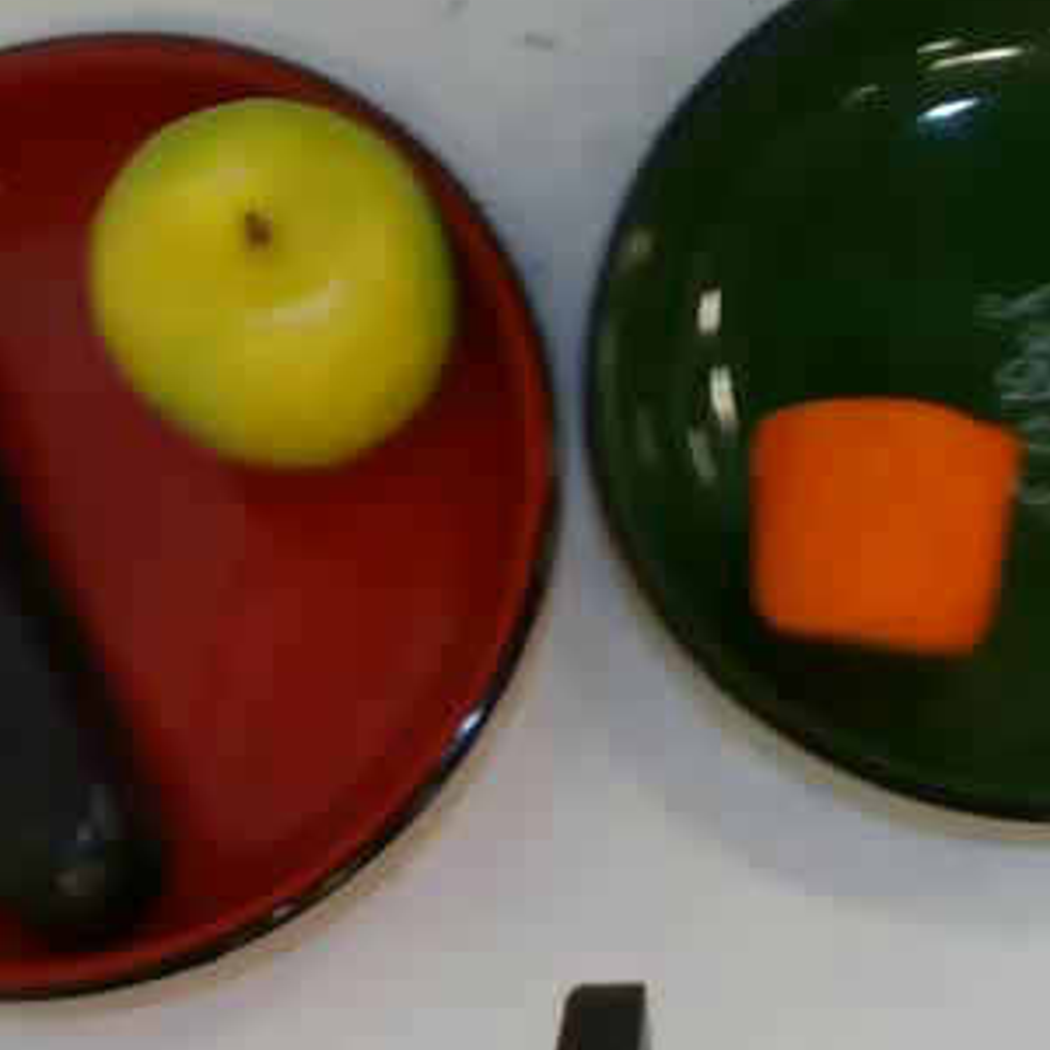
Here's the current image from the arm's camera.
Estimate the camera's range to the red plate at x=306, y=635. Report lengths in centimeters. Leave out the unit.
52.0

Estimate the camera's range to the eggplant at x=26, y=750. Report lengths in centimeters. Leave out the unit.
48.1

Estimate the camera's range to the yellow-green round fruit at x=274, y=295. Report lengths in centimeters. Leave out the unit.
47.2

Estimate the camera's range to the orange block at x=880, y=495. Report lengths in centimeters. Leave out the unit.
44.9

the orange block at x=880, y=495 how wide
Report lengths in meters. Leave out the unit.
0.056

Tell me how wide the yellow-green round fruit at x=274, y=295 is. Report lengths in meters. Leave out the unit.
0.079

